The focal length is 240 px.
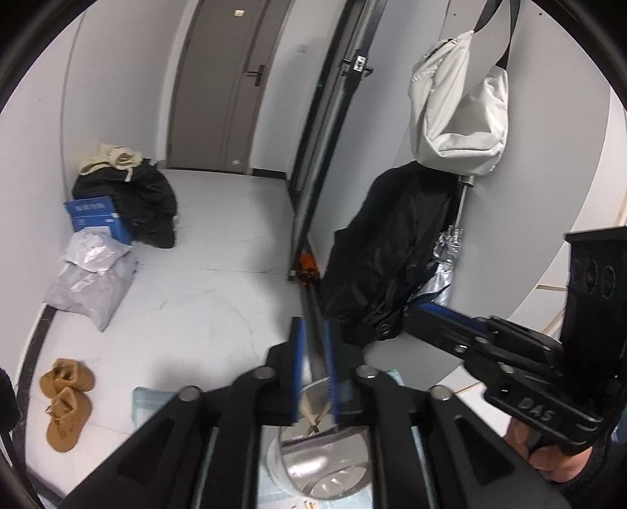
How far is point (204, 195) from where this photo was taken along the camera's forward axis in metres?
1.64

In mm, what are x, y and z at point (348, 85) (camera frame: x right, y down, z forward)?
(117, -598, 622)

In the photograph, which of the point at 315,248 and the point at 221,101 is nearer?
the point at 315,248

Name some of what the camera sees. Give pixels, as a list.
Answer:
- pale blue mat (145,403)
- shiny round stainless steel container (325,450)

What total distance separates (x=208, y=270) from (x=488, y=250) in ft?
3.55

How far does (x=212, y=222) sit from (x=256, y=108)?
1.22m

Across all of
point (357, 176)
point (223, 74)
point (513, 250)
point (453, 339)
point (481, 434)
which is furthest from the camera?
point (223, 74)

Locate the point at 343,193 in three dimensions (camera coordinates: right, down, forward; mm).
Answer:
(129, -309, 971)

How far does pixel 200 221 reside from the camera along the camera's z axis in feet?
4.46

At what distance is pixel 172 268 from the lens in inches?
39.59

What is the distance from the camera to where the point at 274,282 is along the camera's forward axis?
1134mm

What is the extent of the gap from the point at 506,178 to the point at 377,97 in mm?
626

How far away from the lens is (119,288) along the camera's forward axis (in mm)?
735

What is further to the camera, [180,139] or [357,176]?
[180,139]

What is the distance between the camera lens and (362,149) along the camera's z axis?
829mm

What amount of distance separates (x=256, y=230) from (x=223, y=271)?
434 millimetres

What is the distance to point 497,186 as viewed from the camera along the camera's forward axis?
0.33 meters

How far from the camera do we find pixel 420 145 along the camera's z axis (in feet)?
1.03
